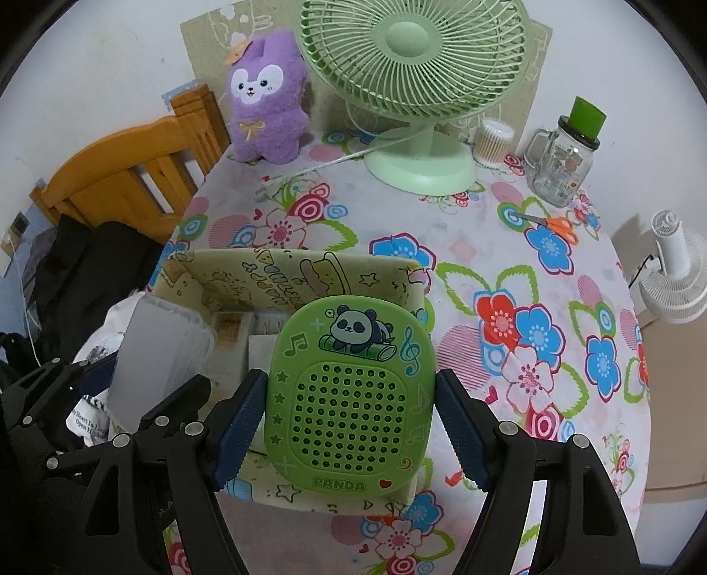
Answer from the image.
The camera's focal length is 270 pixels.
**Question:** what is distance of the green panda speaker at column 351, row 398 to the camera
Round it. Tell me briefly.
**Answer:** Estimated at 11 cm.

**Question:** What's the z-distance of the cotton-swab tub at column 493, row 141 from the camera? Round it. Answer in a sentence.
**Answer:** The camera is 33 cm from the cotton-swab tub at column 493, row 141.

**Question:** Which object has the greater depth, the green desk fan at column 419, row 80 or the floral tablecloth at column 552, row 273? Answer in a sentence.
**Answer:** It would be the floral tablecloth.

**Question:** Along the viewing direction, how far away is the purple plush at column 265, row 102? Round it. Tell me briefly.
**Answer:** Maybe 30 cm.

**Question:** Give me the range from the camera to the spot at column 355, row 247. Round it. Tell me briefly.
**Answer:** 30 cm from the camera.

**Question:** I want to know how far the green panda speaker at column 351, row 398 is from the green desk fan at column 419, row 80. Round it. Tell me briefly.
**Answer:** Looks like 25 cm.

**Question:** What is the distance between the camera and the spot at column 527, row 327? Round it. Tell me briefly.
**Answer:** Approximately 25 cm.

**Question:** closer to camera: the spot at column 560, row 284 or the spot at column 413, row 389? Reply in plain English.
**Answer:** The spot at column 413, row 389, by the look of it.

